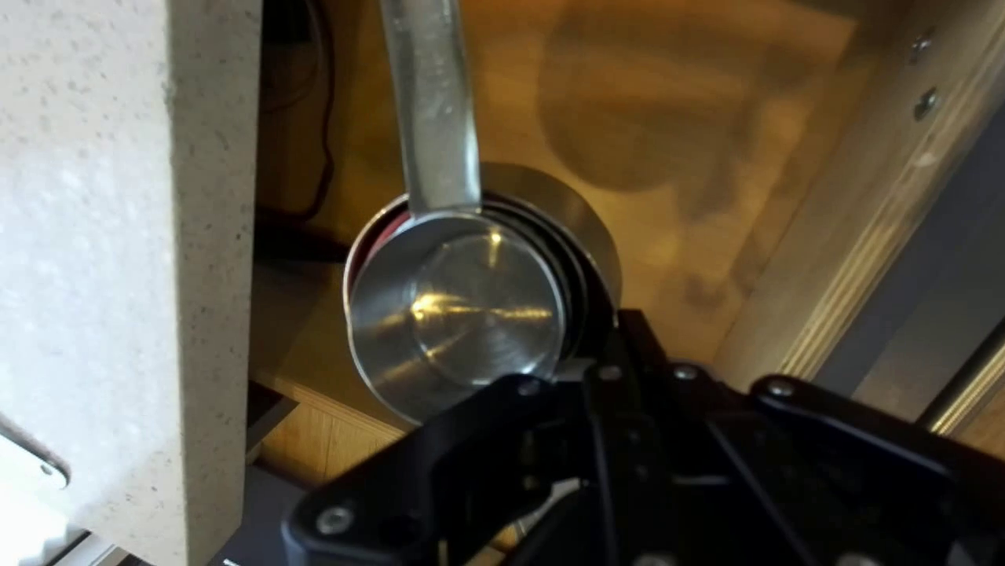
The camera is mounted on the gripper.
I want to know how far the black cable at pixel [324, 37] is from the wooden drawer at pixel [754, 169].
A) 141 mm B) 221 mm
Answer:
B
